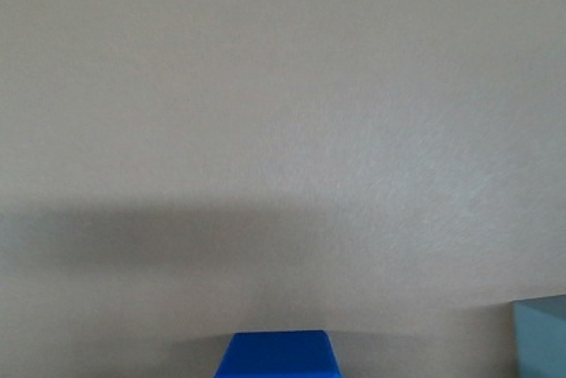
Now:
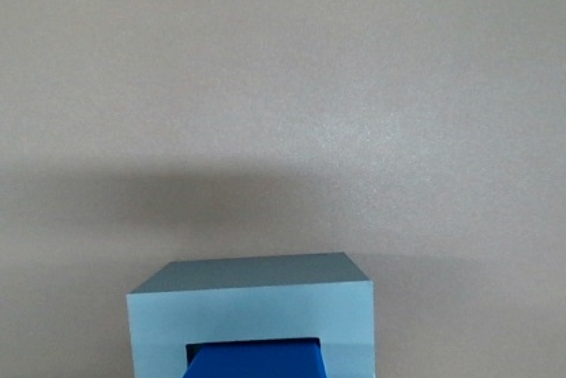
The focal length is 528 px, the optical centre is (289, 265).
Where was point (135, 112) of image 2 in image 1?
[496, 138]
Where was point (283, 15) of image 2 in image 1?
out of view
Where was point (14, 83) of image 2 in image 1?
[370, 109]
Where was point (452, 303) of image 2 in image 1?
out of view
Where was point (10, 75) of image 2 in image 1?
[366, 101]
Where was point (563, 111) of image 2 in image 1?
out of view
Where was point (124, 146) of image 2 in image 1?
[482, 174]
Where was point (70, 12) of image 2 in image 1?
[433, 36]
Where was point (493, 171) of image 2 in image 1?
out of view
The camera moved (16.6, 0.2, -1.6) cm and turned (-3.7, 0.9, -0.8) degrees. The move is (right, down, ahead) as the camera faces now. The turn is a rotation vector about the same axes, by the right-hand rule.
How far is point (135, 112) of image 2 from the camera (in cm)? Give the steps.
Same point in image 1: (496, 138)
Lens distortion: small
With the camera's turn undone = (496, 138) rotated by (3.7, -0.9, 0.8) degrees = (492, 105)
Disparity in x = 492 − 135 = 357 px
Pixels from centre = 492 − 289 = 203 px
Depth = (focal length × move right − pixels from centre × move ahead) / disparity = (528 × 16.6 − 203 × (-1.6)) / 357 = (8764.8 − (-324.8)) / 357 = 9089.6 / 357 = 25.5 cm
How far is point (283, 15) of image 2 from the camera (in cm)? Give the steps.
Same point in image 1: out of view, so can't triangulate
Depth by eye ≈ 24.8 cm
